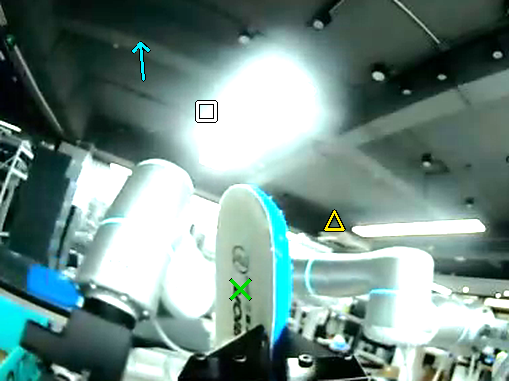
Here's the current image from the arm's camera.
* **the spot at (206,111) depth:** 3.2 m
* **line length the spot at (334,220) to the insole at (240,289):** 4.9 m
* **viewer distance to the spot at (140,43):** 2.4 m
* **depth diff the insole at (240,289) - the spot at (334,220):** -4.7 m
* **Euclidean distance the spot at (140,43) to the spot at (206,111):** 1.1 m
